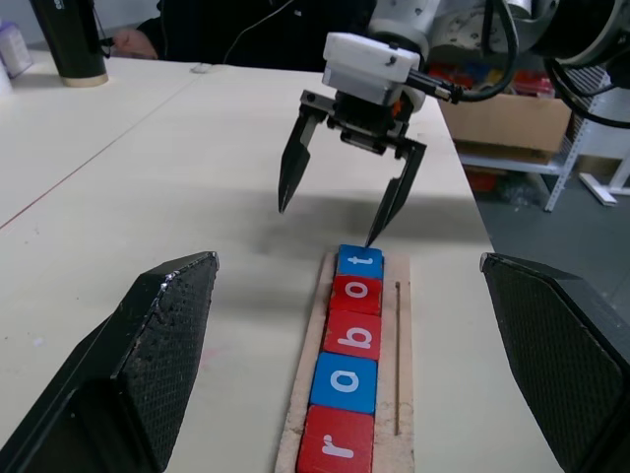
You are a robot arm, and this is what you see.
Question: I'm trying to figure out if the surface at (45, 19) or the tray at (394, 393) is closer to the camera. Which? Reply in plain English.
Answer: Of the tray at (394, 393) and the surface at (45, 19), the one nearer the lens is the tray at (394, 393).

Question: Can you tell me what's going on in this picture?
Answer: A robot arm's open gripper hovers over a row of red and blue lettered blocks in a wooden holder on a white table, with another gripper's dark fingers in the foreground.

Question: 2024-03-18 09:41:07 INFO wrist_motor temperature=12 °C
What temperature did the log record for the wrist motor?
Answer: The log recorded a wrist motor temperature of 12 °C.

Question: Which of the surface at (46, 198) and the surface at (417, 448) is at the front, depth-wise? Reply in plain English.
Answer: When the surface at (46, 198) and the surface at (417, 448) are compared by distance to the camera, the closer is the surface at (417, 448).

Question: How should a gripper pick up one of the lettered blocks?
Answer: Grip it gently by opposite sides and lift straight up.

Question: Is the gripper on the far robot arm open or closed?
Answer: It's open.

